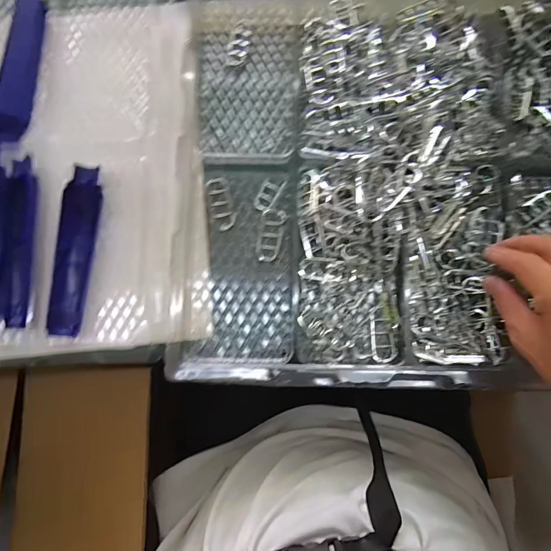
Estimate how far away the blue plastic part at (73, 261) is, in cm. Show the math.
Endpoints: (86, 166), (64, 337)
Physical size ~ 16.7 cm
Apparent size = sqrt((86 - 64)**2 + (337 - 166)**2) = 172 px
Focal length ~ 380 px
Depth = focal length * physical size / apparent size = 380 * 16.7 / 172 = 36.9 cm
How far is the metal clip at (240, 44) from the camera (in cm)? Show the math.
Endpoints: (243, 21), (235, 67)
Physical size ~ 5.2 cm
Apparent size = sqrt((243 - 235)**2 + (67 - 21)**2) = 47 px
Depth = focal length * physical size / apparent size = 380 * 5.2 / 47 = 42.0 cm
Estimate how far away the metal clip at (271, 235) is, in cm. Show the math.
Endpoints: (275, 208), (264, 262)
Physical size ~ 5.4 cm
Apparent size = sqrt((275 - 264)**2 + (262 - 208)**2) = 55 px
Depth = focal length * physical size / apparent size = 380 * 5.4 / 55 = 37.3 cm
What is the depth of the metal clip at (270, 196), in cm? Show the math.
Endpoints: (282, 181), (266, 212)
Physical size ~ 3.6 cm
Apparent size = sqrt((282 - 266)**2 + (212 - 181)**2) = 35 px
Depth = focal length * physical size / apparent size = 380 * 3.6 / 35 = 39.1 cm
